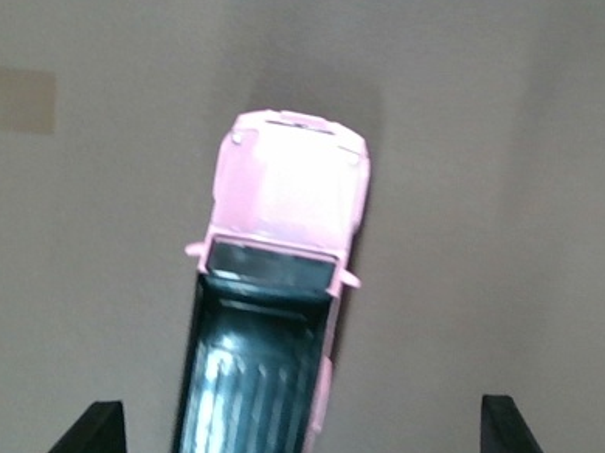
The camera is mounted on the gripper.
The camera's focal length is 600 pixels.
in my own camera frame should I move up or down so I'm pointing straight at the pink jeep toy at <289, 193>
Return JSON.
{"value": "up"}

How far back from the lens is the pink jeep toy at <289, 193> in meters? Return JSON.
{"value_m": 0.199}

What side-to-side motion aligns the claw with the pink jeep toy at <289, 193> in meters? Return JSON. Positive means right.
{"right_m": -0.008}

